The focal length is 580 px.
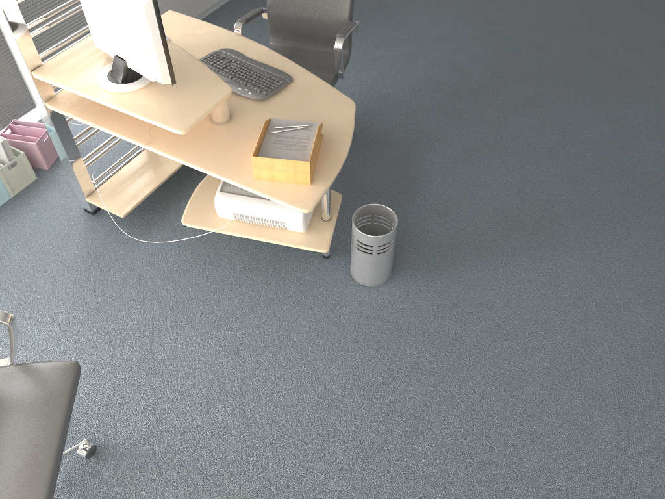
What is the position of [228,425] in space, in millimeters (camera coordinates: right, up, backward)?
(-427, -724, -2374)

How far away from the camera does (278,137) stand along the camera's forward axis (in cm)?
233

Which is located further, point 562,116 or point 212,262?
point 562,116

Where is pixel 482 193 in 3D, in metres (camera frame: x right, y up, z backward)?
(0.85, 0.32, -3.28)

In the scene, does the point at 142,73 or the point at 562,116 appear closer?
the point at 142,73

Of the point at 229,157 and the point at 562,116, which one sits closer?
the point at 229,157

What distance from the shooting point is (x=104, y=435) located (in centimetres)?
234

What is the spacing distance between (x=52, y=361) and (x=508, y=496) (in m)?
1.73

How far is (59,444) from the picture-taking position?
178cm

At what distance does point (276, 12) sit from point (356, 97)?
871 mm

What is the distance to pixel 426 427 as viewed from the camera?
2.37 metres

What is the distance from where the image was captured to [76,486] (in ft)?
7.25

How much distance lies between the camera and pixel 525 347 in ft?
8.59

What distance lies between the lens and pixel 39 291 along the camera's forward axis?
282cm

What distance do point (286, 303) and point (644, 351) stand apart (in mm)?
1657

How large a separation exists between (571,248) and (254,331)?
1.69 meters

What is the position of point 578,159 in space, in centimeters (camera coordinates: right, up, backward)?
(148, 54, -348)

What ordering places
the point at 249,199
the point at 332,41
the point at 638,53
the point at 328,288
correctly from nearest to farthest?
1. the point at 249,199
2. the point at 328,288
3. the point at 332,41
4. the point at 638,53

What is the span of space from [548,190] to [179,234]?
208 cm

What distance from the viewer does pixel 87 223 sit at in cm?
312

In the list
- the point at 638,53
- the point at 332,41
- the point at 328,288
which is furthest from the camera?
the point at 638,53

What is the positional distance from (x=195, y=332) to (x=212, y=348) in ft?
0.40

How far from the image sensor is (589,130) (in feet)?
12.0
